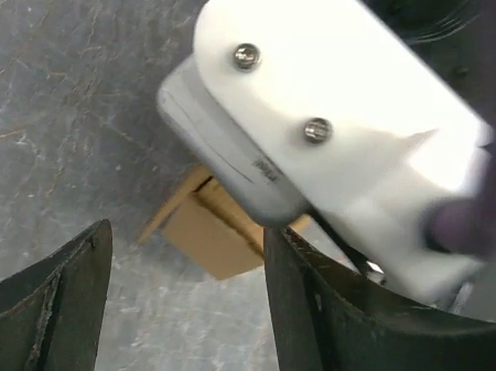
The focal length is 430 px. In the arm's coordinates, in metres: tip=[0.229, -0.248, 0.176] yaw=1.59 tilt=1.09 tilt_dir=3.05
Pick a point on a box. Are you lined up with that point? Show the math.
Box: pixel (202, 219)
Where the gripper would land if lowered vertically: (186, 232)
Gap right in the image ≈ 0.020 m
Gap up in the image ≈ 0.012 m
Image right, in the arm's axes = (cos(yaw), sin(yaw)) = (cos(1.59), sin(1.59)) = (-0.019, 1.000)
Image up, in the arm's axes = (-sin(yaw), cos(yaw)) = (-1.000, -0.019)
Move = gap right × image right + gap up × image up = 0.020 × (-0.019, 1.000) + 0.012 × (-1.000, -0.019) = (-0.012, 0.020) m
New position = tip + move = (0.229, -0.248) + (-0.012, 0.020) = (0.217, -0.228) m
Length of the move = √((-0.012)² + 0.020²) = 0.023 m
Lined up (within 0.02 m)? 0.023 ≥ 0.02, so no
